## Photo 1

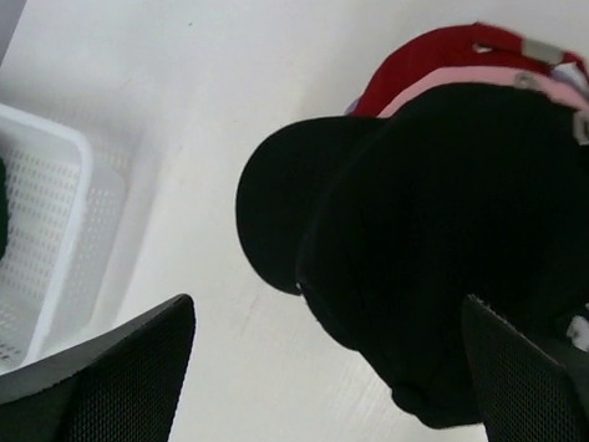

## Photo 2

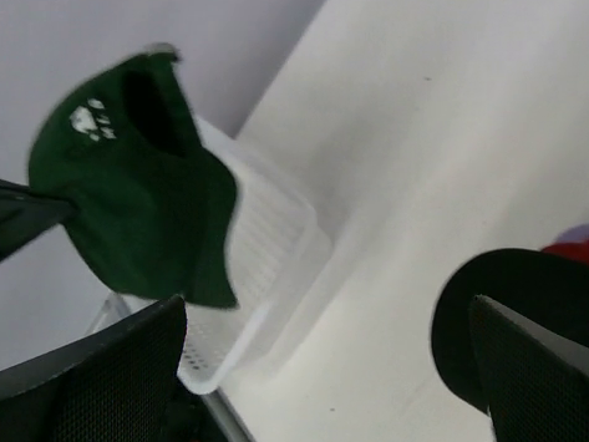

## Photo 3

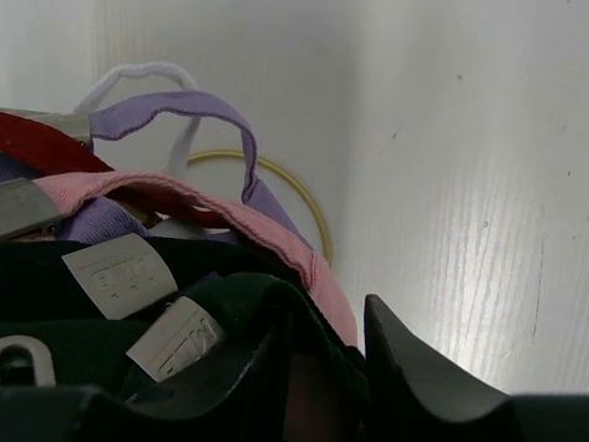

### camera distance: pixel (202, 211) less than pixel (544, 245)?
Yes.

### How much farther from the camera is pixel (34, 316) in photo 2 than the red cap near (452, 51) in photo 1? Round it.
59 centimetres.

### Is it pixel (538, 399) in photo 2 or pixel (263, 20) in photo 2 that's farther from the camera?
Pixel (263, 20) in photo 2.

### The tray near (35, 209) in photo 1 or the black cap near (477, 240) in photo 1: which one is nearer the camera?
The black cap.

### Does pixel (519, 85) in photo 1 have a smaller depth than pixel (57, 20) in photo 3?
Yes.

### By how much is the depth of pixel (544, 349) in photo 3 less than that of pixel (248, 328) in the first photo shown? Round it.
22 centimetres.

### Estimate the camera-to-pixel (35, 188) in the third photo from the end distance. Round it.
65 centimetres.

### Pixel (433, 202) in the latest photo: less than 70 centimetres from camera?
Yes.

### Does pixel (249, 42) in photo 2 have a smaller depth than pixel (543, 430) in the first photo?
No.

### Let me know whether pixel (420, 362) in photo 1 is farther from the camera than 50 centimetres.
No.

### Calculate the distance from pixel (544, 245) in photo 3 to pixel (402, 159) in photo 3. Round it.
11 centimetres.

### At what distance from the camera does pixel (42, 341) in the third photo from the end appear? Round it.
49 centimetres.

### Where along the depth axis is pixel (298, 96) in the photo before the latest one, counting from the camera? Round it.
75 centimetres.

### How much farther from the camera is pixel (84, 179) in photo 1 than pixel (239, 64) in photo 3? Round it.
17 centimetres.

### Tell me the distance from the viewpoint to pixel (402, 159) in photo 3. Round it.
31 centimetres.

